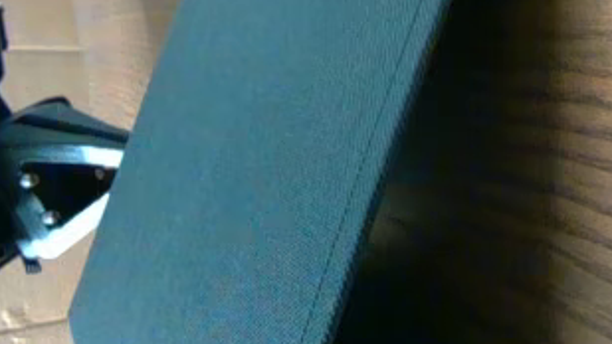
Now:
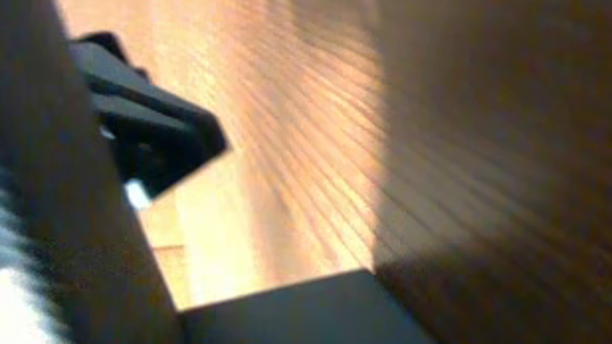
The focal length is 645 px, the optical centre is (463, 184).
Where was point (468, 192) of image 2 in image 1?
hidden
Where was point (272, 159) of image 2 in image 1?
hidden
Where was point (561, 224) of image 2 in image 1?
hidden
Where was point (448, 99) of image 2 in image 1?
hidden
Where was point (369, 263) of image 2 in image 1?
hidden
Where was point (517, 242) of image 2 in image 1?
hidden
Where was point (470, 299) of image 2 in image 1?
hidden
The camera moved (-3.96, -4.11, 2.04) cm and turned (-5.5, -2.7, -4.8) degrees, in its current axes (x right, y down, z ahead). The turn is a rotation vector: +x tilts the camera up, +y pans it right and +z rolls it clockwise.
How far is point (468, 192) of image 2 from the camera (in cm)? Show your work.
Match in image 1: hidden, so can't triangulate
Depth ≈ 20.3 cm
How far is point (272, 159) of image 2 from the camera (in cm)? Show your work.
Match in image 1: hidden, so can't triangulate
Depth ≈ 41.7 cm
